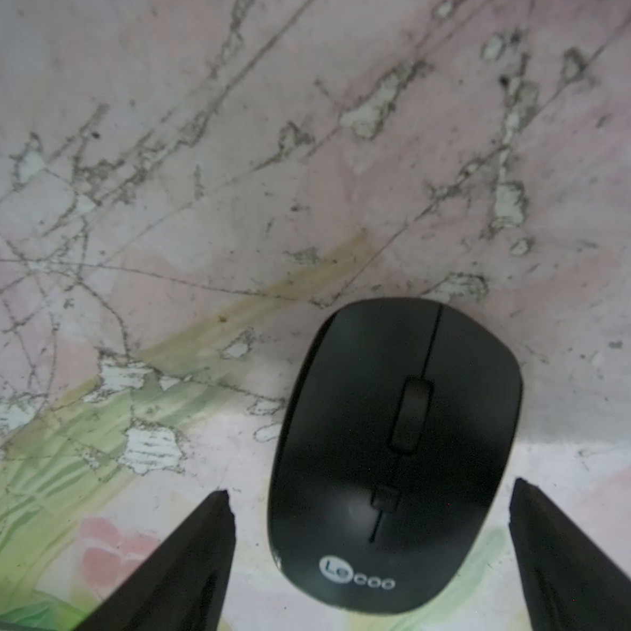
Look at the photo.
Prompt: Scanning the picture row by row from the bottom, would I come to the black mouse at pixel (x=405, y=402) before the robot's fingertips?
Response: no

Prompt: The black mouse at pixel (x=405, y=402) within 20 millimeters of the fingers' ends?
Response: no

